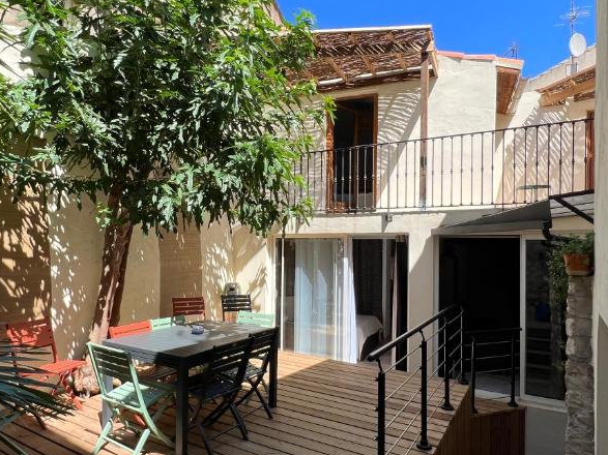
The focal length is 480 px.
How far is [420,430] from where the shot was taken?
4512mm

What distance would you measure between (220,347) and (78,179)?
8.94 ft

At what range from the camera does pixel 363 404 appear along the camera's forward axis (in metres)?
5.45

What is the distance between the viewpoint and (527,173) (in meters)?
9.04

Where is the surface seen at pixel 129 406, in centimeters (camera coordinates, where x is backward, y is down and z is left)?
(-388, 153, 149)

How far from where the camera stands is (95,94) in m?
4.80

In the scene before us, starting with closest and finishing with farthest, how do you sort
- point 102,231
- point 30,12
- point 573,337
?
point 573,337 < point 30,12 < point 102,231

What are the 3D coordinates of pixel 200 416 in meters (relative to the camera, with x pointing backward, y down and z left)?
(-4.49, 1.83, 1.02)

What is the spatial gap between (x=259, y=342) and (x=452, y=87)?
21.1 ft

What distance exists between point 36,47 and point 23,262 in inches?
95.6

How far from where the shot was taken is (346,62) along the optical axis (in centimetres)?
832

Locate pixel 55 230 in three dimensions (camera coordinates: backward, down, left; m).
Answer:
(-5.73, 0.03, 3.15)

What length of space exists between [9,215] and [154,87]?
234 centimetres

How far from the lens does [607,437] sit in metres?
2.89

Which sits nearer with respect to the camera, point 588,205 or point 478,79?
point 588,205

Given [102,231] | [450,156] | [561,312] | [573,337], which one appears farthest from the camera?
[450,156]

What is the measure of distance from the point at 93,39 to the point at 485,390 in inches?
262

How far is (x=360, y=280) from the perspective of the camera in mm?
8238

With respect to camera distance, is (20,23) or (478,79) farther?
(478,79)

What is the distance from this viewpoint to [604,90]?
9.21 feet

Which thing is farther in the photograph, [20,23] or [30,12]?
[20,23]

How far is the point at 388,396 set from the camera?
217 inches

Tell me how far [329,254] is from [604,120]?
5728 millimetres
